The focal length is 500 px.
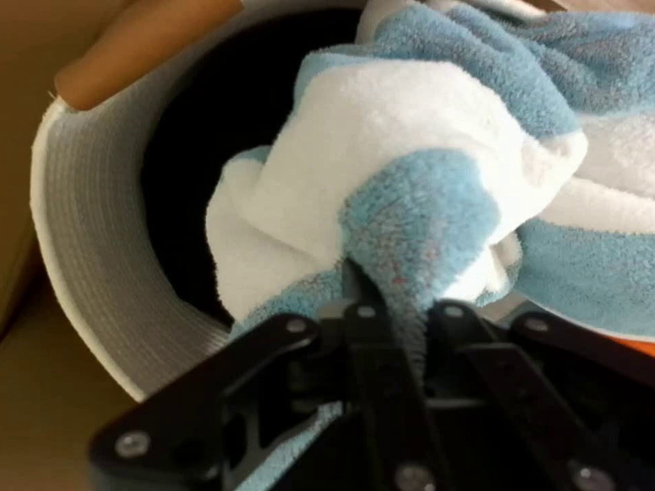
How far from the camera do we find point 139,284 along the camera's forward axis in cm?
43.1

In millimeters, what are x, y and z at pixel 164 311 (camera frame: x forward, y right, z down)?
(452, -150, 61)

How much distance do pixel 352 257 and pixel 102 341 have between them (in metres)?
0.259

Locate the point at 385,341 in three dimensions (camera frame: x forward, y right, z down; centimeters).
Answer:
(11.4, 1.3, 2.2)

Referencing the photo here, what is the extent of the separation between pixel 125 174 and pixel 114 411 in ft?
0.668

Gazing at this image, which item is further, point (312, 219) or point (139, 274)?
point (139, 274)

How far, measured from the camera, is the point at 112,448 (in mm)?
81

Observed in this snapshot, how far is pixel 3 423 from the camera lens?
37.0 centimetres

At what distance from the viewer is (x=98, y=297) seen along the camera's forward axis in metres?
0.357

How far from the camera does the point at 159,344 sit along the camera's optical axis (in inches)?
16.16

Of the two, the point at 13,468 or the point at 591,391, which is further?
the point at 13,468

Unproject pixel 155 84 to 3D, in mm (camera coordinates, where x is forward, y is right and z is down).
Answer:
(404, -142, -133)

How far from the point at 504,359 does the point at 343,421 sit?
0.117 ft

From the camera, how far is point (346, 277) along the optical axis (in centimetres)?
15.4

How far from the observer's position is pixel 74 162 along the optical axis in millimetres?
328

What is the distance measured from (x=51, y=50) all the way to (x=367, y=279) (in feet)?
1.073

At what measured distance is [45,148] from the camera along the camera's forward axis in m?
0.288

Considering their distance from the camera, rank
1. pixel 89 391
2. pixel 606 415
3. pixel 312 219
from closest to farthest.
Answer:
pixel 606 415 → pixel 312 219 → pixel 89 391

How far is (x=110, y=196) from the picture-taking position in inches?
15.89

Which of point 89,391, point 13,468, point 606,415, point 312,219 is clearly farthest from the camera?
point 89,391

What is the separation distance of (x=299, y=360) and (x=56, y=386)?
1.233 ft

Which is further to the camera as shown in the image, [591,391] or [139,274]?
[139,274]
